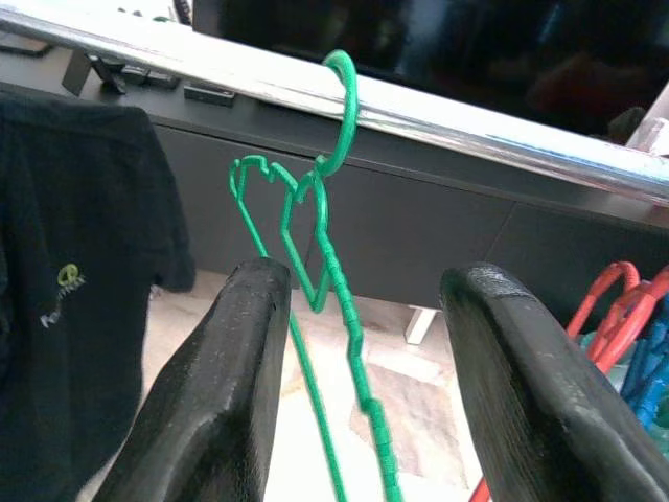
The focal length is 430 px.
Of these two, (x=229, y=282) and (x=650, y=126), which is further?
(x=650, y=126)

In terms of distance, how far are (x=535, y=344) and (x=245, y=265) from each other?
0.06m

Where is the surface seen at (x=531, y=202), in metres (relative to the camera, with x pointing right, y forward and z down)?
(0.376, 0.827, -0.093)

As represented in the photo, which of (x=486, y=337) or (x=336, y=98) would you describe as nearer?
(x=486, y=337)

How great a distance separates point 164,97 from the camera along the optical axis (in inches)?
31.03

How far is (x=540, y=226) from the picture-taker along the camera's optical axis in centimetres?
85.8

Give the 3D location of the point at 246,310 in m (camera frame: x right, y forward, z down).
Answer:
(-0.016, 0.071, 0.010)

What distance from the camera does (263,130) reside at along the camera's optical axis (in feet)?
2.54

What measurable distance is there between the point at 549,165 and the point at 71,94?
81.4 cm

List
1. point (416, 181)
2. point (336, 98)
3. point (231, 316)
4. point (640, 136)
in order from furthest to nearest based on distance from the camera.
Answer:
point (640, 136) > point (416, 181) > point (336, 98) > point (231, 316)

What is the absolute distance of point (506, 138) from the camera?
0.629ft

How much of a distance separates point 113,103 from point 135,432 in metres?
0.83

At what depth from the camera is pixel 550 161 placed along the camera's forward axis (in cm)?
19.5

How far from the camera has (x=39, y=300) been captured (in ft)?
1.06

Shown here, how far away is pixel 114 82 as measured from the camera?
76.3cm

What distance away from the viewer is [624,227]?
0.85 meters

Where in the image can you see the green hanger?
(326, 246)
